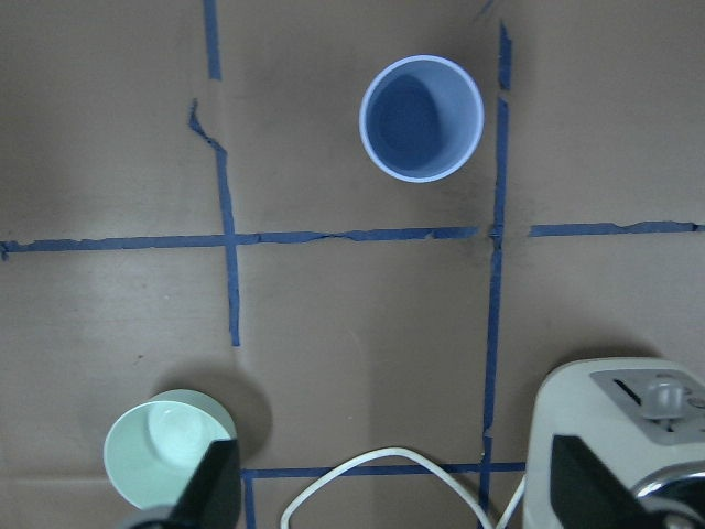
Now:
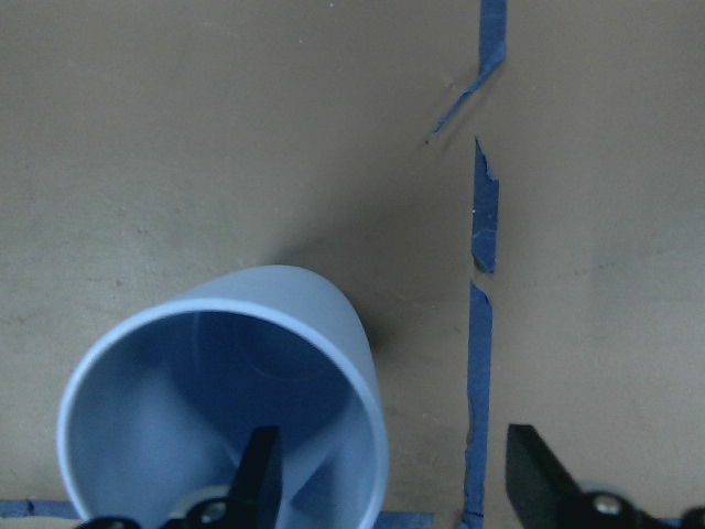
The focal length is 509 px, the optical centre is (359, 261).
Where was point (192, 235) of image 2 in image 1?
[353, 74]
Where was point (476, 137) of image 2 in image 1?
[501, 17]
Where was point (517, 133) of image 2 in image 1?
[521, 14]
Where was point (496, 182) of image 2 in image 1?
[510, 41]
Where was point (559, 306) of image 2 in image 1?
[542, 107]
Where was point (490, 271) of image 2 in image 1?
[508, 89]
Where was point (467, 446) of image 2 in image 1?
[495, 187]
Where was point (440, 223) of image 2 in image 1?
[482, 63]
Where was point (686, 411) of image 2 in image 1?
[607, 162]
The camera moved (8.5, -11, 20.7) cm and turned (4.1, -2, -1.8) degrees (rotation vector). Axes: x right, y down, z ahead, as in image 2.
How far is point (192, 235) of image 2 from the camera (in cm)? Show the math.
In image 1: (353, 74)
Lens distortion: small
With the camera's turn undone = (353, 74) rotated by (-4.1, 2, 1.8) degrees = (376, 114)
Disparity in x = 376 − 192 = 184 px
Pixels from centre = 376 − 359 = 17 px
Depth = (focal length × move right − pixels from centre × move ahead) / disparity = (509 × 8.5 − 17 × 20.7) / 184 = (4326.5 − 351.9) / 184 = 3974.6 / 184 = 21.6 cm
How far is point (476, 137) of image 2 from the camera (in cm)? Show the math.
In image 1: (501, 17)
Lens distortion: small
With the camera's turn undone = (501, 17) rotated by (-4.1, 2, 1.8) degrees = (523, 63)
Disparity in y = 63 − 137 = -74 px
Pixels from centre = 63 − 261 = -198 px
Depth = (focal length × move down − pixels from centre × move ahead) / disparity = (509 × (-11) − (-198) × 20.7) / (-74) = (-5599 − (-4098.6)) / (-74) = -1500.4 / (-74) = 20.3 cm
